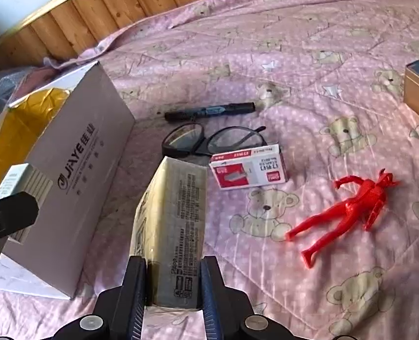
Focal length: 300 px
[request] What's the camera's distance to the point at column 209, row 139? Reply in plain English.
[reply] Looking through the camera, the point at column 209, row 139 is about 34.1 centimetres away.
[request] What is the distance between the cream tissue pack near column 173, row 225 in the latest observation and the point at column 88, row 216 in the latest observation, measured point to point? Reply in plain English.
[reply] The cream tissue pack near column 173, row 225 in the latest observation and the point at column 88, row 216 in the latest observation sit about 23.9 centimetres from each other.
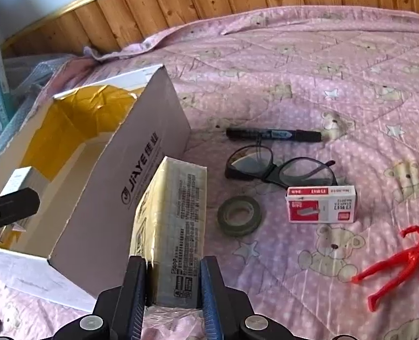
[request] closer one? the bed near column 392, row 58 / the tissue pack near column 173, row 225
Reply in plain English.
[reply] Measured from the camera, the closer of the bed near column 392, row 58 and the tissue pack near column 173, row 225 is the tissue pack.
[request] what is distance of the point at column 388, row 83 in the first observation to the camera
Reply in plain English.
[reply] The photo places the point at column 388, row 83 in the first observation at a depth of 34.0 centimetres.
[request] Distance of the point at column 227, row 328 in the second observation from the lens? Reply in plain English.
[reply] The camera sees the point at column 227, row 328 in the second observation at a depth of 7.5 centimetres.
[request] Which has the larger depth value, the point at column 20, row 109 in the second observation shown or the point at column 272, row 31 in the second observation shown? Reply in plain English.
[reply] Between the point at column 20, row 109 in the second observation shown and the point at column 272, row 31 in the second observation shown, the object deeper in the scene is the point at column 20, row 109 in the second observation shown.
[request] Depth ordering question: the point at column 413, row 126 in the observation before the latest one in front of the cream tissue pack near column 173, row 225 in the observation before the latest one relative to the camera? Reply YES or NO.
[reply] NO.
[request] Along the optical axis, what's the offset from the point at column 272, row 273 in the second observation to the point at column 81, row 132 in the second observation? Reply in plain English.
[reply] The range offset of the point at column 81, row 132 in the second observation beyond the point at column 272, row 273 in the second observation is 24.5 centimetres.
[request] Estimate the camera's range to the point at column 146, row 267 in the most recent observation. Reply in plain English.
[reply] From where the picture was taken, the point at column 146, row 267 in the most recent observation is about 11.4 centimetres away.
